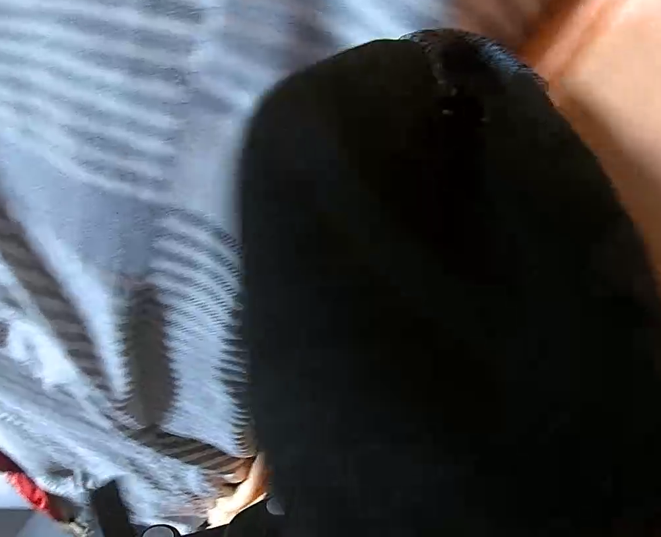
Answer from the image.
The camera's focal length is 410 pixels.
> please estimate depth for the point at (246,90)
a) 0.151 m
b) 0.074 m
a) 0.151 m
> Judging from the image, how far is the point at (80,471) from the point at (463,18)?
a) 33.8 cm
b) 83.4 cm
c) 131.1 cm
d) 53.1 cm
b) 83.4 cm
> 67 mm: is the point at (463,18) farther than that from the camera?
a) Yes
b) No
a) Yes
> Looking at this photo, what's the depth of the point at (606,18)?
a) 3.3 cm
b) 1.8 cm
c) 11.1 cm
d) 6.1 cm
c) 11.1 cm
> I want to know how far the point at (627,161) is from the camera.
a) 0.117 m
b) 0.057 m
a) 0.117 m
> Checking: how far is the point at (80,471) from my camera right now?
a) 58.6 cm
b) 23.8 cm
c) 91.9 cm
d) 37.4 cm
a) 58.6 cm
